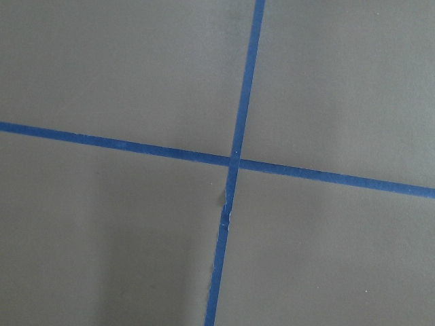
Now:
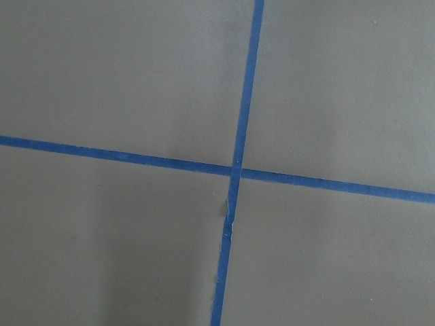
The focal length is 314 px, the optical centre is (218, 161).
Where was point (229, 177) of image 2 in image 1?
[227, 167]
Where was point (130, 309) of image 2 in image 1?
[126, 296]
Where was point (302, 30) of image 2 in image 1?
[304, 20]
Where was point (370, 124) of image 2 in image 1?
[370, 117]
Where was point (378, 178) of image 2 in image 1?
[376, 172]
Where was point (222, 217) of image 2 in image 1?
[220, 207]
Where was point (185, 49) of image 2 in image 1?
[186, 38]
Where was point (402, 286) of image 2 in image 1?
[397, 279]
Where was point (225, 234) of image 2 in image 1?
[222, 224]
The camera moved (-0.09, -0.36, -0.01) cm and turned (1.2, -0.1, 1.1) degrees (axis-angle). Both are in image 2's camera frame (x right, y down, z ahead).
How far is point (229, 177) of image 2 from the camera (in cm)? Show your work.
Same point in image 1: (227, 167)
Lens distortion: small
Without the rotation = (227, 167) rotated by (-1.2, 0.1, -1.1) degrees = (228, 173)
Disparity in y = 173 - 177 = -4 px, too small to triangulate
Estimated depth ≈ 33.1 cm
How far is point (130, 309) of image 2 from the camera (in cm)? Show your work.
Same point in image 1: (126, 296)
Lens distortion: small
Without the rotation = (126, 296) rotated by (-1.2, 0.1, -1.1) degrees = (128, 306)
Disparity in y = 306 - 309 = -3 px, too small to triangulate
Estimated depth ≈ 32.2 cm
